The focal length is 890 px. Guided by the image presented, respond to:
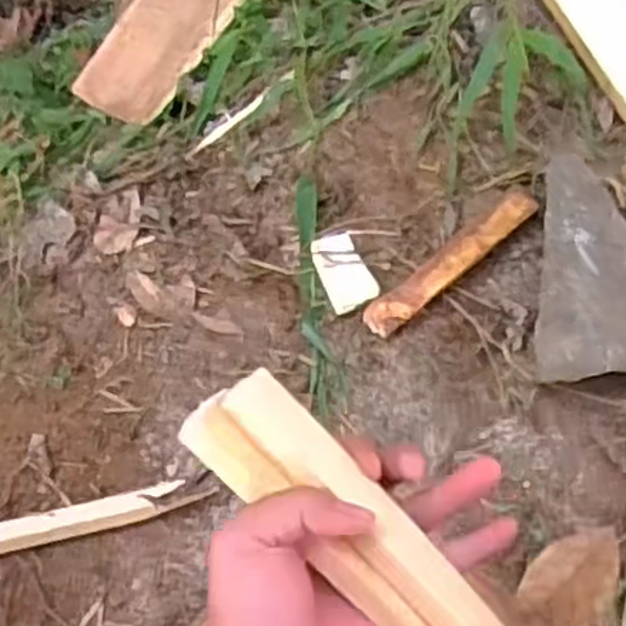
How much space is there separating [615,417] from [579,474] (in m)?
0.053

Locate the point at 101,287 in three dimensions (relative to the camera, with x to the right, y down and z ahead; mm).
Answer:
(-195, -23, 838)

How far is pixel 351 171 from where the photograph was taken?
800 millimetres

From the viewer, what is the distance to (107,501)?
27.51 inches

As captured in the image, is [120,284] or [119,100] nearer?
[120,284]

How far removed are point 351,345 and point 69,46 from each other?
0.637m

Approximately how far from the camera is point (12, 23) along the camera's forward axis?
54.01 inches

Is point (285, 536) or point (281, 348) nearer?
point (285, 536)

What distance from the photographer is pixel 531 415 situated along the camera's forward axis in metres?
0.698

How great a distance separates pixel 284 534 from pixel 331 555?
1.34 inches

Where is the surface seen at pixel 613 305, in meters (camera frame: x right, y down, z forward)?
(0.223, -0.005, 0.653)

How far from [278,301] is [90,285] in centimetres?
19.2

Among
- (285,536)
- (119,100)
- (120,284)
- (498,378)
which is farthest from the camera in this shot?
(119,100)

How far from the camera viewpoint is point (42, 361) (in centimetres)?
80.2

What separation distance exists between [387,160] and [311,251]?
0.356 feet

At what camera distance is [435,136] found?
77.6cm

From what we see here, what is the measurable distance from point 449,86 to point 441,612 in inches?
20.13

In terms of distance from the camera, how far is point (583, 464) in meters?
0.676

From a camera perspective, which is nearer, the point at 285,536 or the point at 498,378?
the point at 285,536

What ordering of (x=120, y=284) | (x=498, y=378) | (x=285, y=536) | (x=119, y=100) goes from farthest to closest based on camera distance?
1. (x=119, y=100)
2. (x=120, y=284)
3. (x=498, y=378)
4. (x=285, y=536)

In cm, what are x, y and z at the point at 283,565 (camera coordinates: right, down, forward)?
(-1.3, 11.3, 39.5)

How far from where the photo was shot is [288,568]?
39.8 cm

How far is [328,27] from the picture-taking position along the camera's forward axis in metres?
0.864
